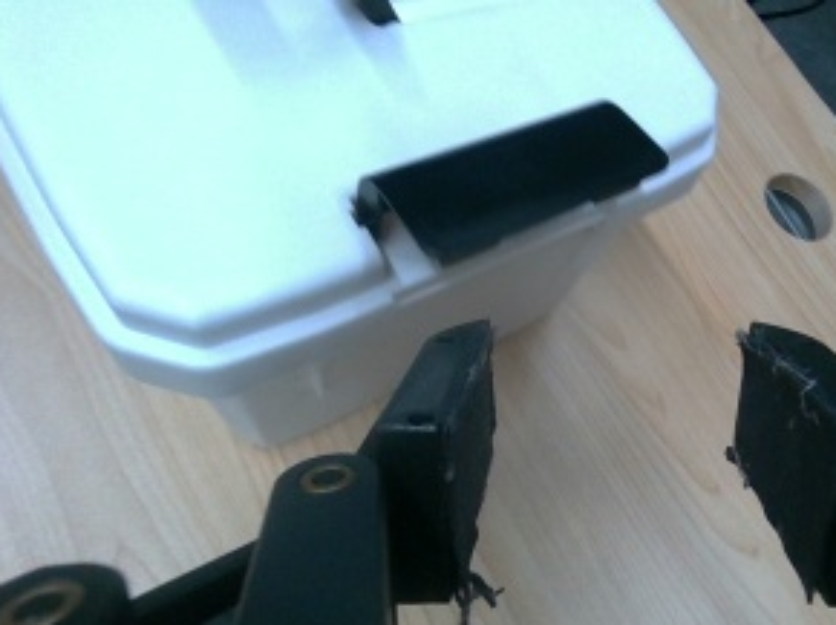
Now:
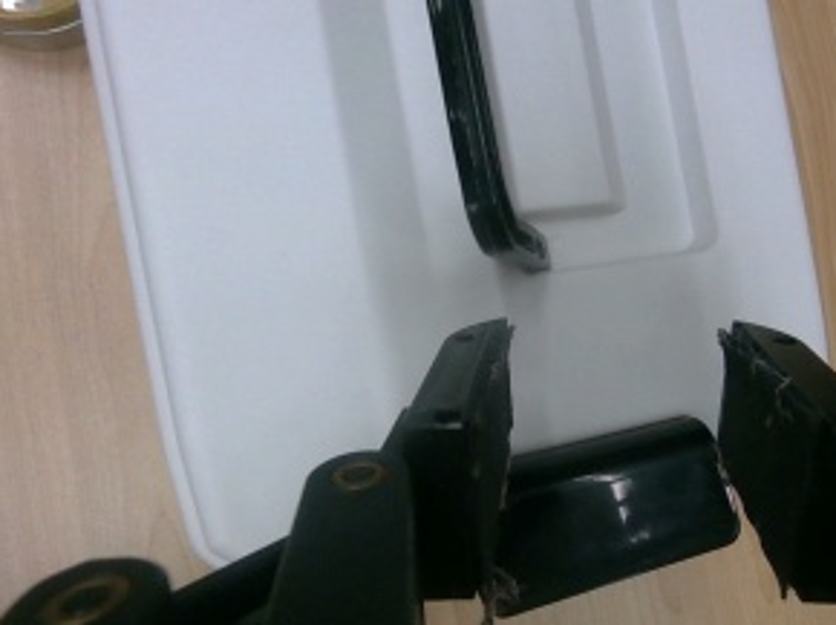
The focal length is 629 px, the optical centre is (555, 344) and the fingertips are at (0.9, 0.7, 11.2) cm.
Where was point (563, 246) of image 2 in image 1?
[407, 6]
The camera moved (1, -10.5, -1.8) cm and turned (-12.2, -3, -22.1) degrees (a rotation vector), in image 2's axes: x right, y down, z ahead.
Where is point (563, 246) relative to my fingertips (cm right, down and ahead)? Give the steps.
Same point in image 1: (407, 6)
Lens distortion: small
Without the rotation = (407, 6) rotated by (12.2, 3, 22.1) degrees = (607, -218)
Parallax in y = -218 - 246 = -464 px
Pixels from centre = -218 - 344 = -562 px
Depth = (focal length × move down - pixels from centre × move ahead) / parallax = (629 × (-10.5) - (-562) × (-1.8)) / (-464) = (-6604.5 - 1011.6) / (-464) = -7616.1 / (-464) = 16.4 cm
Right of the camera = (x - centre x) × depth / focal length = (563 - 555) × 16.4 / 629 = 0.2 cm
Down from the camera = (y - centre y) × depth / focal length = (246 - 344) × 16.4 / 629 = -2.6 cm
From the fingertips = (right, down, depth) - fingertips = (0.2, -2.6, 16.4) - (0.9, 0.7, 11.2) = (-0.7, -3.3, 5.2) cm
Between the fingers? no
